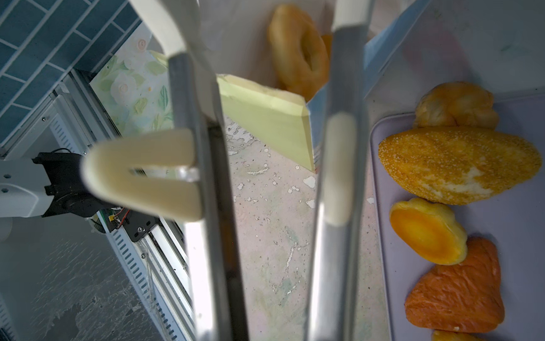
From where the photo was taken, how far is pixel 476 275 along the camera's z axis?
27.5cm

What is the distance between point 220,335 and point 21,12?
24.72 inches

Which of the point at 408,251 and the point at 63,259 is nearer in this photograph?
the point at 408,251

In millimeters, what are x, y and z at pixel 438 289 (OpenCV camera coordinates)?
(222, 150, 286)

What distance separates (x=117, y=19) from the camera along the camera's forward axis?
48.8cm

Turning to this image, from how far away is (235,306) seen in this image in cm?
6.7

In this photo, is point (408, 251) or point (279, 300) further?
point (279, 300)

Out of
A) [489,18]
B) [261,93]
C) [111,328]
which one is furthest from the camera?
[111,328]

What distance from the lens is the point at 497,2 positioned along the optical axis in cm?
33.9

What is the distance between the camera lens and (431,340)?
0.983 ft

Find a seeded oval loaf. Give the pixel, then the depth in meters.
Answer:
(456,165), 0.255 meters

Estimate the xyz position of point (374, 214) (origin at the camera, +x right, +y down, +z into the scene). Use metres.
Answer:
(0.164, 0.066, 0.344)

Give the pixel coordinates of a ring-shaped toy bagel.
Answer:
[299,50]

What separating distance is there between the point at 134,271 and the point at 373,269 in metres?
0.450

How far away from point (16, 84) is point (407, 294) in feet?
2.770

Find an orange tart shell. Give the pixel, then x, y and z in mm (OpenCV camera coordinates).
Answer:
(427, 230), at (203, 75, 283)

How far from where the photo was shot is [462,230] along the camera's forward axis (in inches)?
10.52

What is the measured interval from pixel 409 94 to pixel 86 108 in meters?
0.660

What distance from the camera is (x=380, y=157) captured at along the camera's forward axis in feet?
1.014

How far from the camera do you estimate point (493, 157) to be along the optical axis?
0.815 feet
